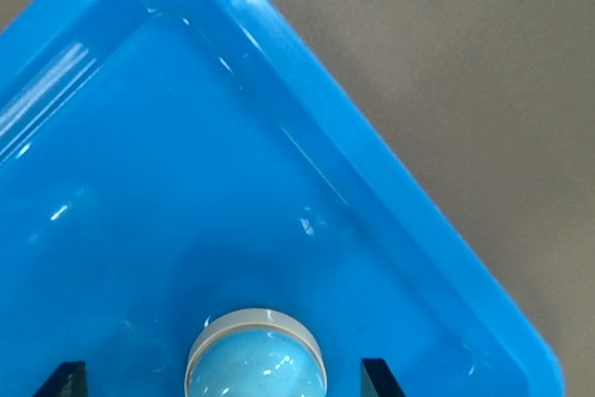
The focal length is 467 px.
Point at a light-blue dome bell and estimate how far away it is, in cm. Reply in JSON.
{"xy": [254, 385], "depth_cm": 18.4}
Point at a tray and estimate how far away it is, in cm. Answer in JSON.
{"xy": [227, 65], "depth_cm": 19.0}
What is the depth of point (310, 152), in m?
0.195
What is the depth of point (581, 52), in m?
0.194
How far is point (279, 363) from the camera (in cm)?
18.8
